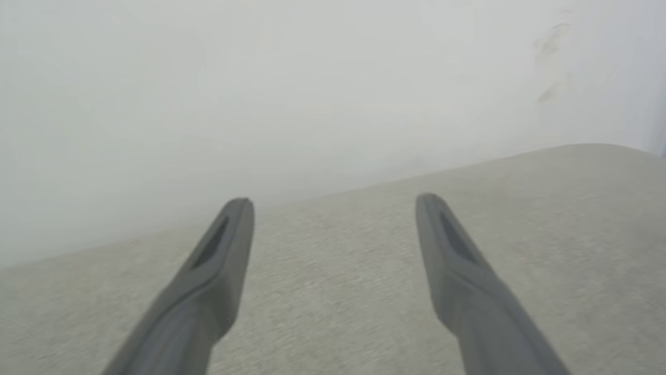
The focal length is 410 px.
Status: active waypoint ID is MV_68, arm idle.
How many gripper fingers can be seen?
There are two gripper fingers.
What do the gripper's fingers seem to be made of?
Grey plastic or rubber
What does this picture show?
Two grey gripper fingers reach over a bare, speckled grey-beige surface, with a pale wall behind it that has some marks at the upper right.
Report the depth value at the spot at pixel (656, 48). (Unit: cm) Return JSON.
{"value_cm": 81.6}
Quick check: how far is the spot @ (576, 291) from the spot at pixel (653, 370) (cm)? Return JSON.
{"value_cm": 6.5}
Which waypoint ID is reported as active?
The active waypoint ID is MV_68.
Please report the distance between the lens and the spot at pixel (653, 370). (Unit: cm) Return JSON.
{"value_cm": 21.0}
Report the depth value at the spot @ (576, 291). (Unit: cm) Return JSON.
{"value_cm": 26.7}
